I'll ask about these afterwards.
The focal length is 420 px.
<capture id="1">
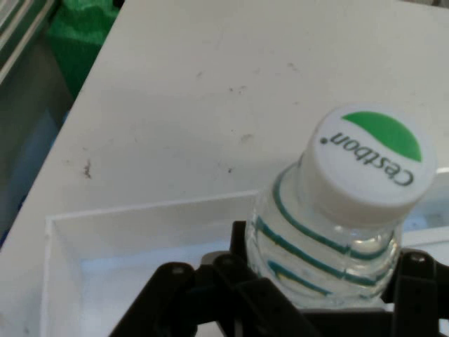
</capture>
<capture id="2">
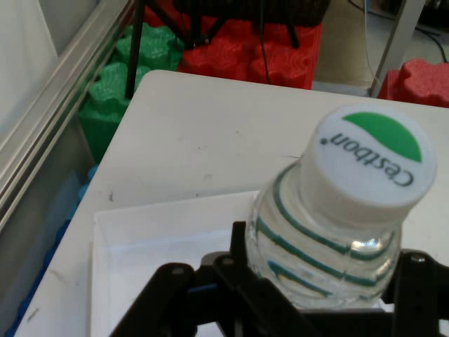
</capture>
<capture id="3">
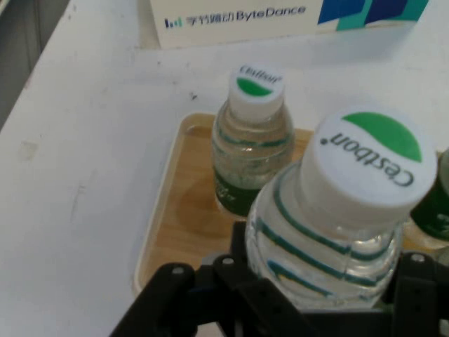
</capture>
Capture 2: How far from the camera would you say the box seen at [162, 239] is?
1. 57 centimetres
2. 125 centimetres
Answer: 1
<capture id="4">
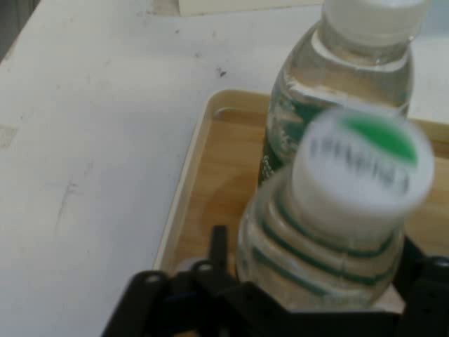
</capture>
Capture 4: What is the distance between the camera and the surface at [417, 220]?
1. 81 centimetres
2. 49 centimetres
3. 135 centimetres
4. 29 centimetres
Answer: 4
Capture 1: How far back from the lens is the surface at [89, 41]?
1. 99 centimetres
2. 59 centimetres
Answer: 2
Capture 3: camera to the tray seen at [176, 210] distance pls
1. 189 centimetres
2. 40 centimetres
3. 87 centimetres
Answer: 2
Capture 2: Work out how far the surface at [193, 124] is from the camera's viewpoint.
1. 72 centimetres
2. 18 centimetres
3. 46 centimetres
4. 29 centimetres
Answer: 1
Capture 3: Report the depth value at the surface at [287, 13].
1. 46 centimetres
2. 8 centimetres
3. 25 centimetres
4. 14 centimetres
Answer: 1
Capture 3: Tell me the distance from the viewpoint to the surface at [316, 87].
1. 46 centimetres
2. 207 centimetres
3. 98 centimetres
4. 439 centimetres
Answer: 1
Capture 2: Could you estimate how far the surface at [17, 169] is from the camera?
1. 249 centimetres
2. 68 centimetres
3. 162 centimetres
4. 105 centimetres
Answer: 2
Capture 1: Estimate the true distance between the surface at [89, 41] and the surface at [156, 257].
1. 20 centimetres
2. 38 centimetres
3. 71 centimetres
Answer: 2
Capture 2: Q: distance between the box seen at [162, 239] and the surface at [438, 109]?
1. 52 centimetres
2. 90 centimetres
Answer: 1
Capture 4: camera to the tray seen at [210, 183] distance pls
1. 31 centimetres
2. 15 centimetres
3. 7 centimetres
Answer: 1
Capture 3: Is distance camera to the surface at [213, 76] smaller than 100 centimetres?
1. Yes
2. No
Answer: 1
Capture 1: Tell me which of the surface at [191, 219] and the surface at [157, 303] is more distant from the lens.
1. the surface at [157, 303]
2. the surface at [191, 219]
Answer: 2
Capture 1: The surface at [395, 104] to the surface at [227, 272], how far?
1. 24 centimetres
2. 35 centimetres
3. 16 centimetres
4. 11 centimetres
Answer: 2
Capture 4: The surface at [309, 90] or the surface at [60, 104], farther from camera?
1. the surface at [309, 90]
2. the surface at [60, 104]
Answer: 2
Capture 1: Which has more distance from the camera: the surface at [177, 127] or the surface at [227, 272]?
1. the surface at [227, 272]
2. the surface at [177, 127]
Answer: 2
